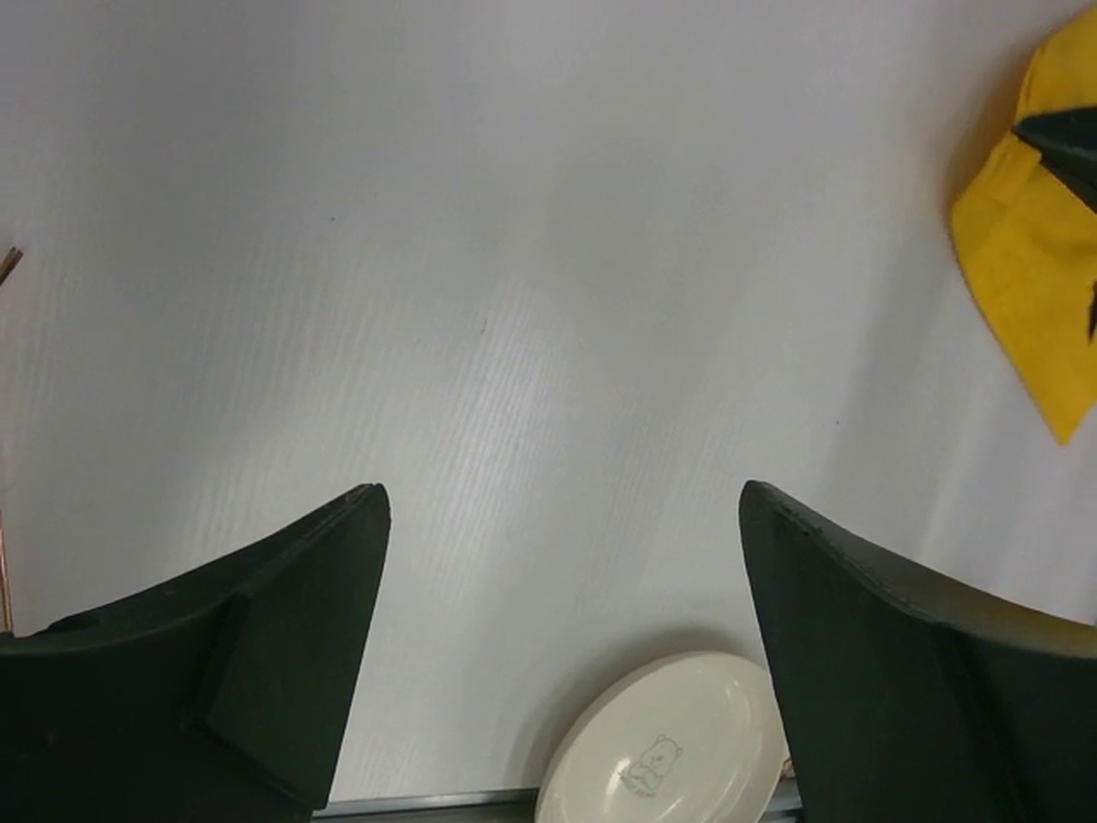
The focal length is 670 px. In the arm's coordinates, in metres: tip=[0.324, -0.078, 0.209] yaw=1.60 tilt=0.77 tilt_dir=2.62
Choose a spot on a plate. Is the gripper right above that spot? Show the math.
Plate: at (679, 744)
Spot straight below the gripper: (383, 371)
Offset right in the image ≈ 0.188 m
Offset up in the image ≈ -0.284 m
Image right, in the arm's axes = (cos(yaw), sin(yaw)) = (cos(1.60), sin(1.60)) = (-0.029, 1.000)
Image up, in the arm's axes = (-sin(yaw), cos(yaw)) = (-1.000, -0.029)
Move = offset right · image right + offset up · image up = 0.188 · (-0.029, 1.000) + (-0.284) · (-1.000, -0.029) = (0.279, 0.196) m
Goal = tip + move = (0.324, -0.078) + (0.279, 0.196) = (0.603, 0.118) m
Length of the move = √(0.279² + 0.196²) = 0.341 m
Lined up (within 0.02 m)? 0.341 ≥ 0.02, so no
